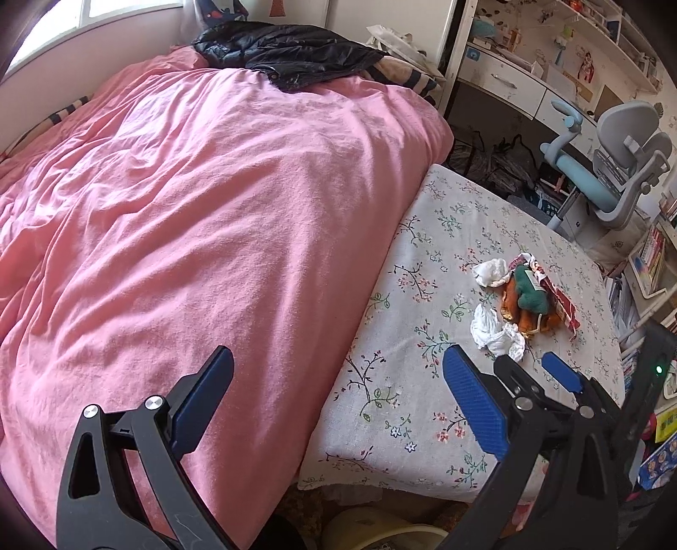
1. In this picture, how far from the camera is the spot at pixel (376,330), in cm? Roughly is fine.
Its depth is about 22 cm.
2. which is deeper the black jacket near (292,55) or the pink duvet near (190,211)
The black jacket is the farther one.
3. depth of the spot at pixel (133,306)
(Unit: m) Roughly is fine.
0.15 m from the camera.
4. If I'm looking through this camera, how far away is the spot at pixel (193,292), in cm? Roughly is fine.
Depth: 17 cm.
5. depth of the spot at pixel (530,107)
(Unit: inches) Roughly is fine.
Approximately 30 in.
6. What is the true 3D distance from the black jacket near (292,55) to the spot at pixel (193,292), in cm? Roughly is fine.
roughly 75 cm
